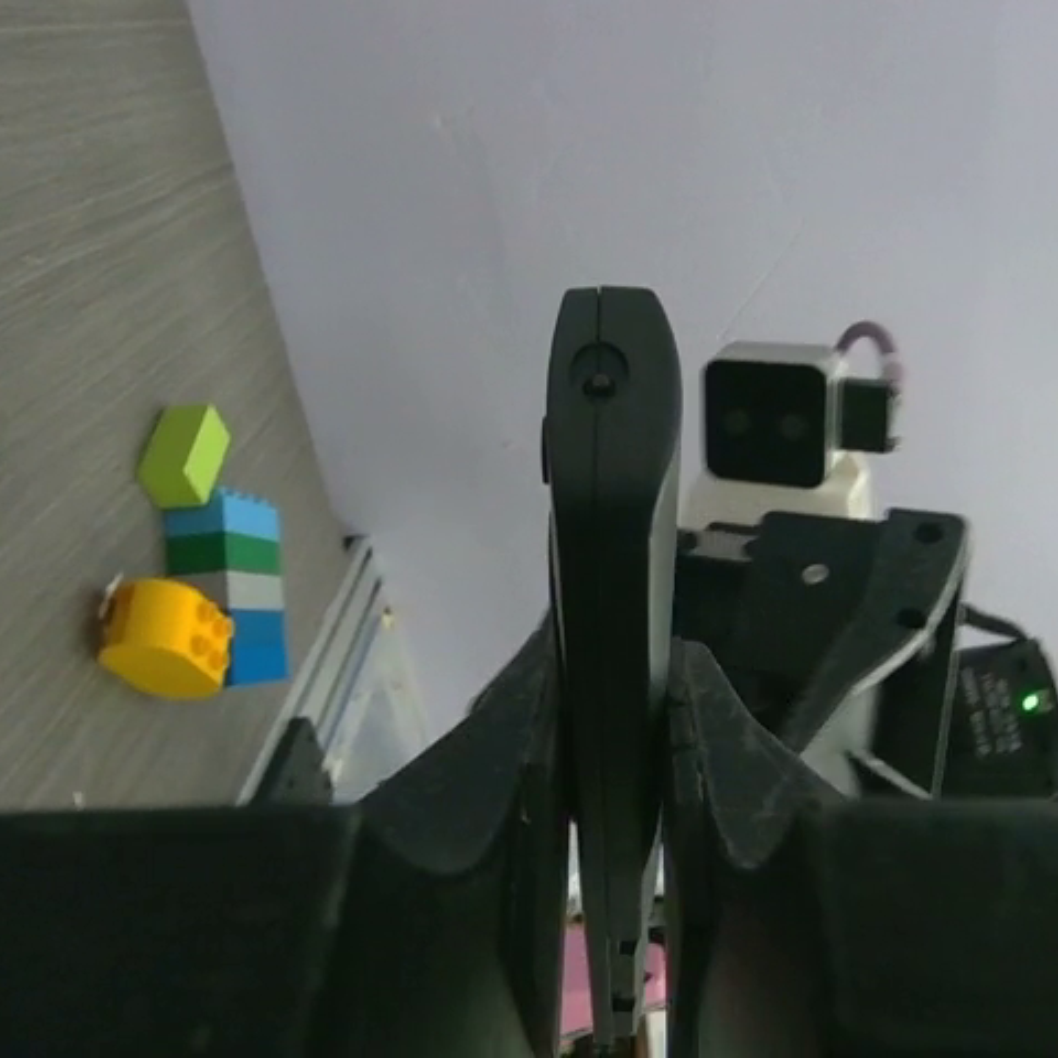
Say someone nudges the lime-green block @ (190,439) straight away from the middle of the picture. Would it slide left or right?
Left
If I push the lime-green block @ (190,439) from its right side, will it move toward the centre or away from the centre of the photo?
Away from the centre
